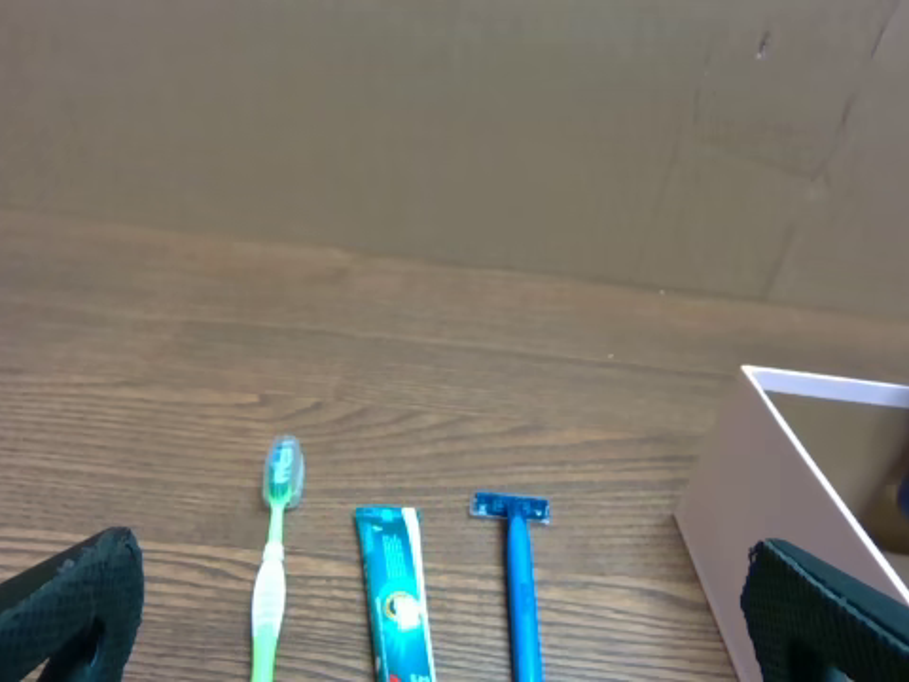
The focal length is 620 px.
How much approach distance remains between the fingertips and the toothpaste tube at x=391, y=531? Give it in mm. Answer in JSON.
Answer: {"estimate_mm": 159}
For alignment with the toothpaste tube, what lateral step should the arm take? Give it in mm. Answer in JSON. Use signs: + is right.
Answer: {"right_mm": -28}
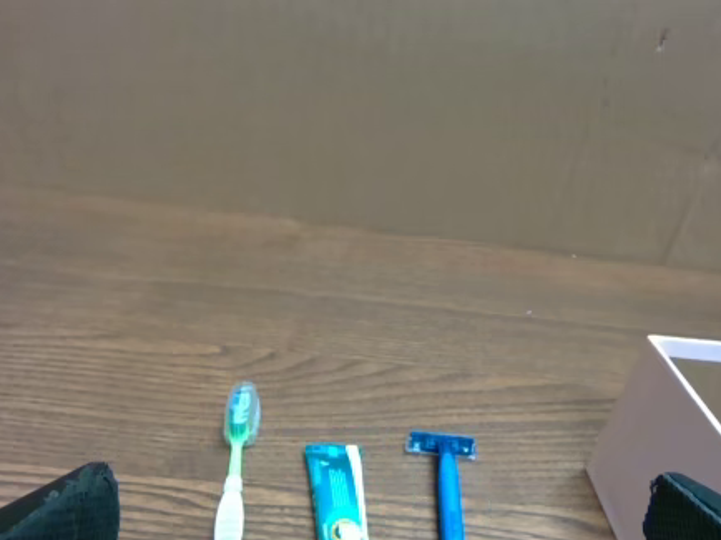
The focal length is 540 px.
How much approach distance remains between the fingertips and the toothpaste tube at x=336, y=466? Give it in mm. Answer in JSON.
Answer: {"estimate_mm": 159}
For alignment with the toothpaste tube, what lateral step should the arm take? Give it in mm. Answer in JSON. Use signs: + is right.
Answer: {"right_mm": -28}
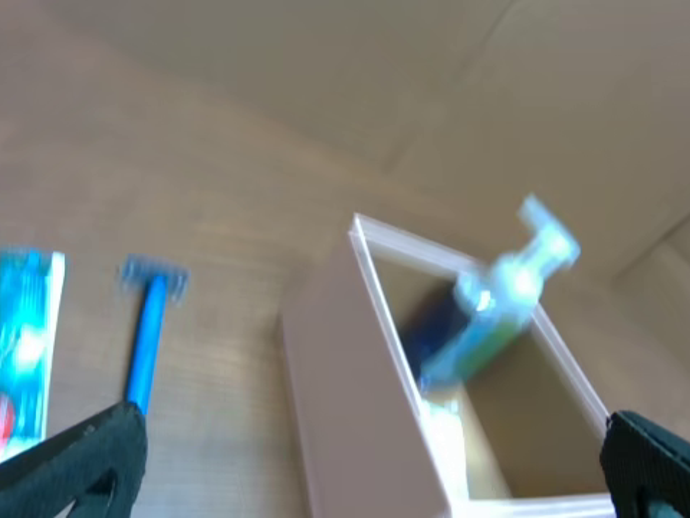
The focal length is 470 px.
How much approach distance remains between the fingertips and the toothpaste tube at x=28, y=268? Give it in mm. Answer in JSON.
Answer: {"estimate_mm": 153}
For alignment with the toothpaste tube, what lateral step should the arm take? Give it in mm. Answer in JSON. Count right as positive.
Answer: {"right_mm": -190}
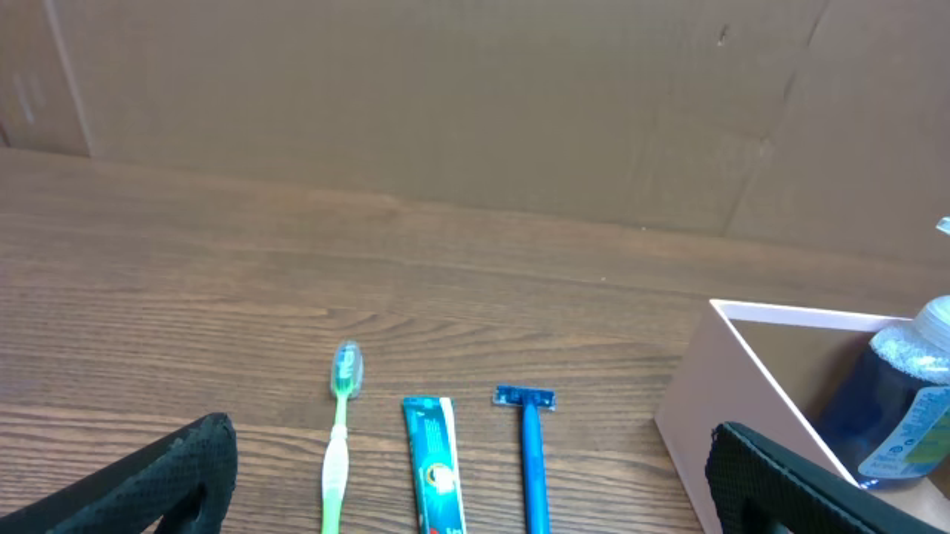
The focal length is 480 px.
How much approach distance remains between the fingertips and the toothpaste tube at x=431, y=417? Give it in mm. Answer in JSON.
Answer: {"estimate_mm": 157}
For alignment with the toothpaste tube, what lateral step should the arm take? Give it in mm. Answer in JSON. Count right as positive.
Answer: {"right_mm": -28}
